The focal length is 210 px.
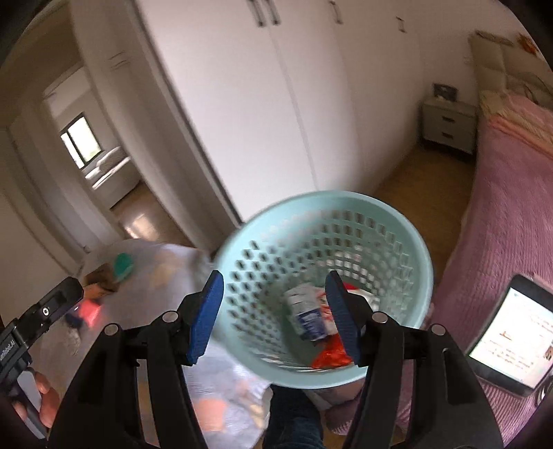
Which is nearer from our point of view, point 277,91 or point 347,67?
point 277,91

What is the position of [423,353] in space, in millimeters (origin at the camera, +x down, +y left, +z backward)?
(50, -57, -56)

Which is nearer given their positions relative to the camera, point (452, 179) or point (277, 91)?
point (277, 91)

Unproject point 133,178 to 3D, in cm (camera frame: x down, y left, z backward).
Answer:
(-79.2, 249.0, -304.7)

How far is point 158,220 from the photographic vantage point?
81.35 inches

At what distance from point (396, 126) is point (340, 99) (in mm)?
665

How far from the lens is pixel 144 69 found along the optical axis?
0.45m

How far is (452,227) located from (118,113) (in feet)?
5.96

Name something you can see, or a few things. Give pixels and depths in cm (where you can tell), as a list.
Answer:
- open doorway (100,166): 319.1 cm
- lit screen (512,332)
- pink bed (512,207)
- pale blue slotted basket (328,197): 30.9 cm
- white-and-blue carton (308,311): 34.8 cm
- red wrapper (330,357): 30.3 cm

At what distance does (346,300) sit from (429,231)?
1155mm

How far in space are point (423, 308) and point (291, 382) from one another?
13.8 cm

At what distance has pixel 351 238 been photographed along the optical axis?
340 millimetres

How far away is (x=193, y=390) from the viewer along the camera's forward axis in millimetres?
156

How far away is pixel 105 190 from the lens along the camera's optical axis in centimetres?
274.5

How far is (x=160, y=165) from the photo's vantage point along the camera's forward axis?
0.95 m

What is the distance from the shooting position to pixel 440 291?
0.37 meters

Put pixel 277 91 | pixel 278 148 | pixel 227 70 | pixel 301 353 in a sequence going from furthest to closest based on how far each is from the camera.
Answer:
pixel 278 148, pixel 277 91, pixel 227 70, pixel 301 353

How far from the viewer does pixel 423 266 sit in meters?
0.18
